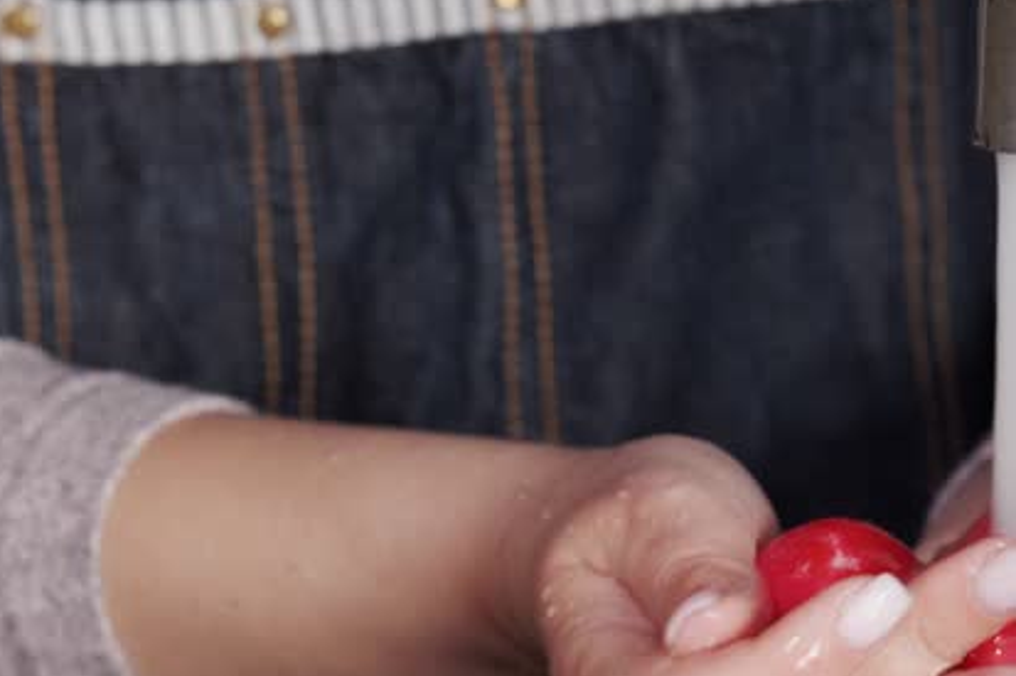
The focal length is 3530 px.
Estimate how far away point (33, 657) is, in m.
0.822
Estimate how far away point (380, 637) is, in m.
0.801
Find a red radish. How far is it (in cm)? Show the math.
Location: (830, 559)
Endpoints: (761, 573), (906, 546)
Span in pixels = √((906 - 761)² + (573 - 546)²) = 147 px
Physical span ≈ 2.8 cm
Distance = focal length · physical span / span in pixels = 3530 · 2.8 / 147 = 67.2 cm
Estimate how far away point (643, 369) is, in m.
0.883
